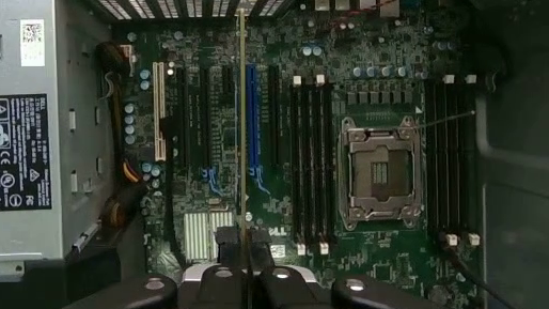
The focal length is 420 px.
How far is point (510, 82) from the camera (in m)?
0.351
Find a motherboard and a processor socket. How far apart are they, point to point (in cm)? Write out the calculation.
Motherboard: pixel (351, 102), depth ≈ 38.1 cm
Processor socket: pixel (380, 171), depth ≈ 38.5 cm
Difference in the image plane ≈ 7.0 cm
Depth difference = 38.5 - 38.1 = 0.4 cm
Distance = sqrt(difference in the image plane^2 + depth difference^2) = sqrt(7.0^2 + 0.4^2) = 7.0 cm
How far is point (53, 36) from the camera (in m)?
0.235
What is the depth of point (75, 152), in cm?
26.8
